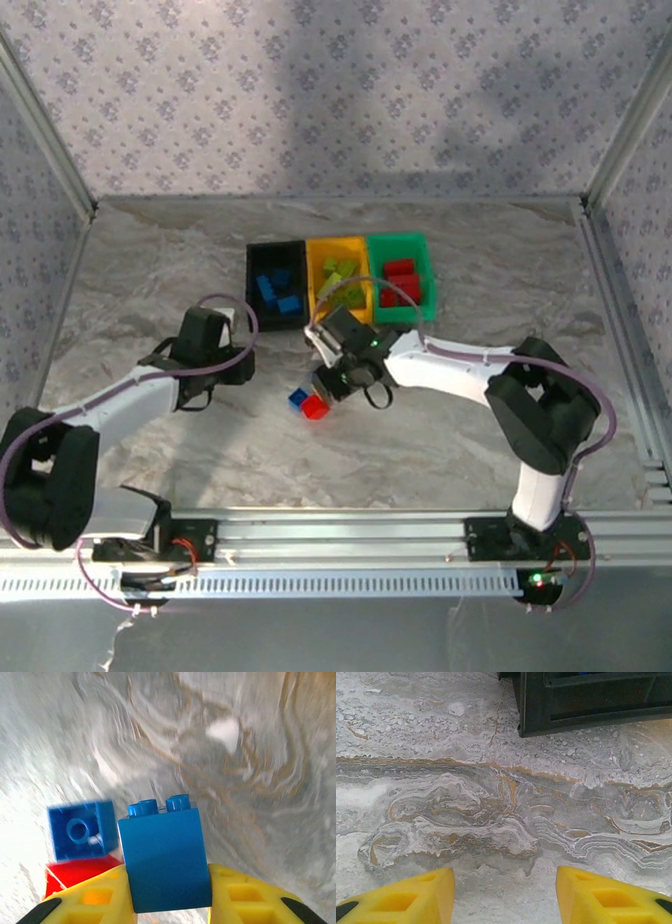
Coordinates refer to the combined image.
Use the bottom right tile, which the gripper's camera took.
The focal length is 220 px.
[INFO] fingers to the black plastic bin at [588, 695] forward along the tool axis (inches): 2.3
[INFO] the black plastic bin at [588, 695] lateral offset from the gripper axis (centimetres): 4.4 to the right
